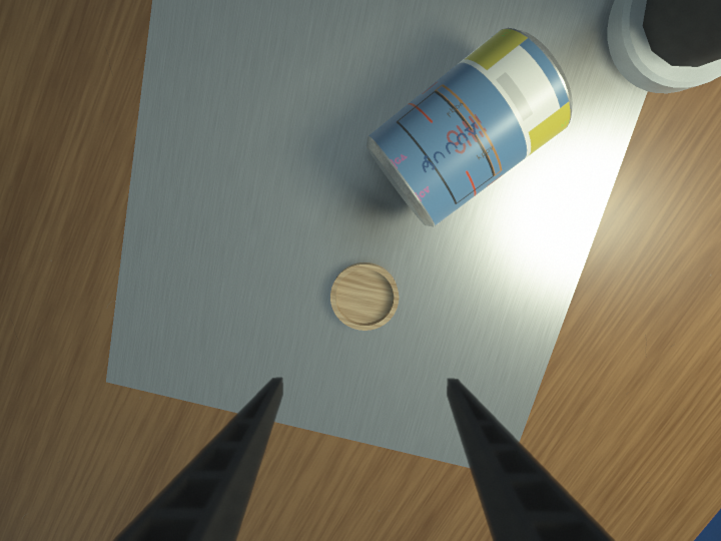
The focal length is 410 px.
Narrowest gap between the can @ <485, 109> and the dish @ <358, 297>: 1.9 inches
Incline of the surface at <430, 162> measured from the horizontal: 0 deg
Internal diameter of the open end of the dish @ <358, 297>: 1.8 inches
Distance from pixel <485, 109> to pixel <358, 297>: 6.5 inches
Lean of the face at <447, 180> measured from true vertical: 67 deg
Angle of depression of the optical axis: 78 deg
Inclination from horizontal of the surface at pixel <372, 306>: 0 deg
